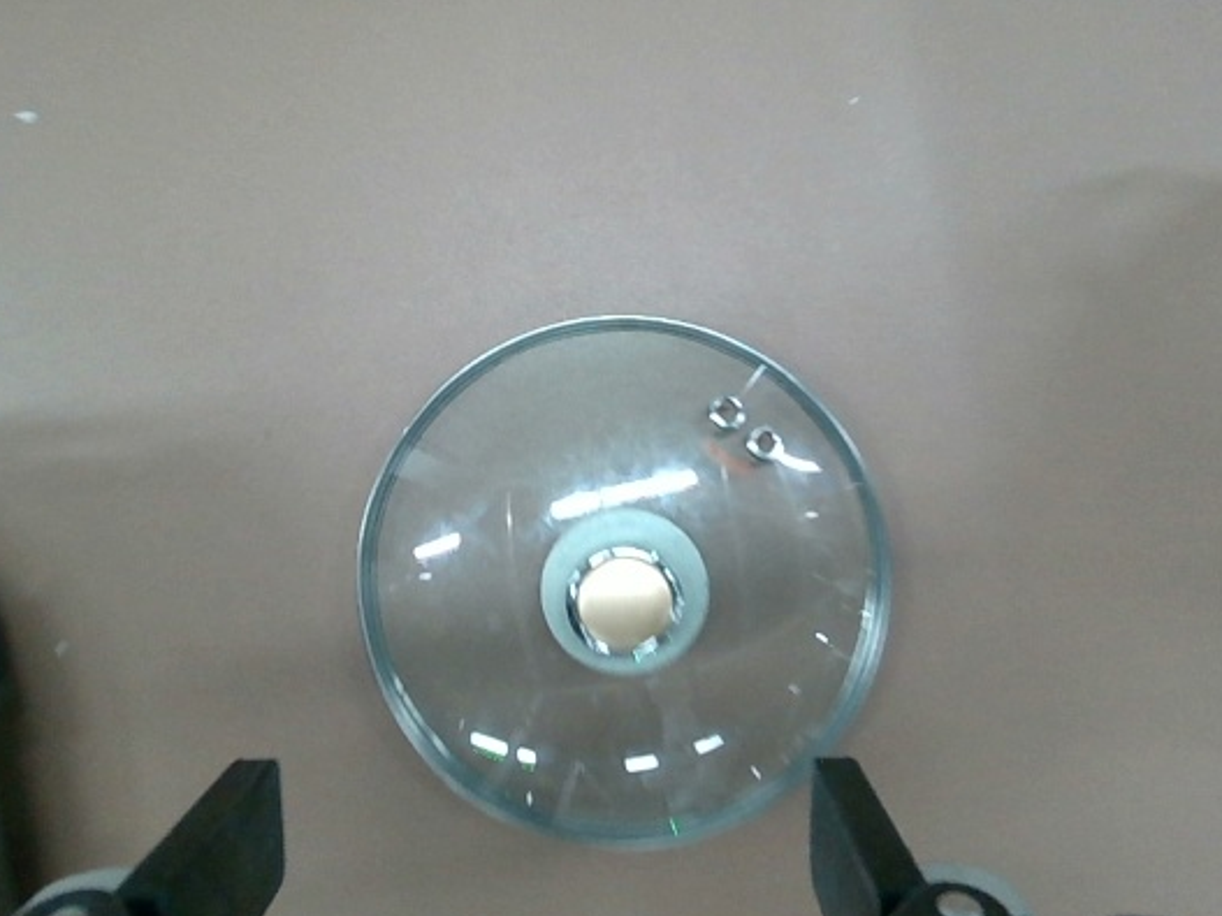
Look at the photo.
[request] How broad is the lid? Tell me briefly.
[reply] Just about 24.0 cm.
[request] Looking at this photo, what's the depth of the lid? Tell me briefly.
[reply] 37.4 cm, roughly.
